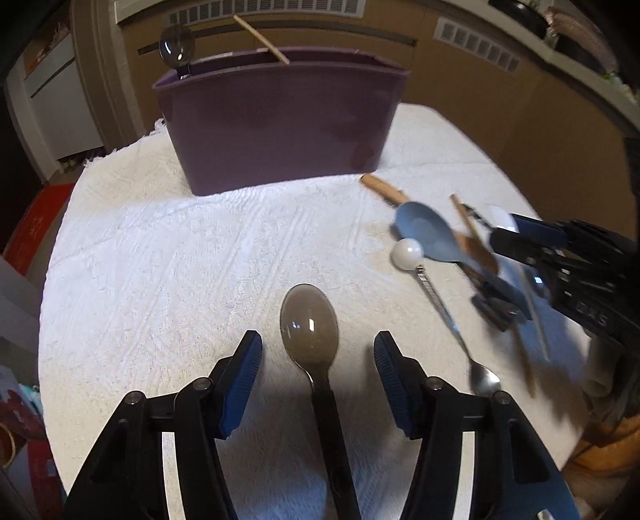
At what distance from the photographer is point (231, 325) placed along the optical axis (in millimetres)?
140

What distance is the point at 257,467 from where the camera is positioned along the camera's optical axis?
10.0cm

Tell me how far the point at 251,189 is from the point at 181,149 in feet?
0.230

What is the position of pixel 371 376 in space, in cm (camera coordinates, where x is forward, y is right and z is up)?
(13.3, 3.1, -6.1)

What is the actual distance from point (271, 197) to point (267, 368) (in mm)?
132

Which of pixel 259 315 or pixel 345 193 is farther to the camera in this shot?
pixel 345 193

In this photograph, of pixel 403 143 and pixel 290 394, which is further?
pixel 403 143

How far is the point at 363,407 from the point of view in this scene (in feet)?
0.405

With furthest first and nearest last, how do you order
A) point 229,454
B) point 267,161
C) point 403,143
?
point 403,143
point 267,161
point 229,454

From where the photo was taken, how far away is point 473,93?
1.578ft

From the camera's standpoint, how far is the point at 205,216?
0.584 ft

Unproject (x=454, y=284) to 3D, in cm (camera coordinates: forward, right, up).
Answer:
(16.9, 10.5, -0.9)

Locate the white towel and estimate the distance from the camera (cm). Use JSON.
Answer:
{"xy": [199, 260], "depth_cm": 15.9}

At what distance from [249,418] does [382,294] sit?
0.372 feet

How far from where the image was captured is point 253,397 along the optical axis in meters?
0.121

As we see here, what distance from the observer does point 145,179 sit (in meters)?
0.197

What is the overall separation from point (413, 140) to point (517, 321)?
0.798ft

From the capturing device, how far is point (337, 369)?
134mm
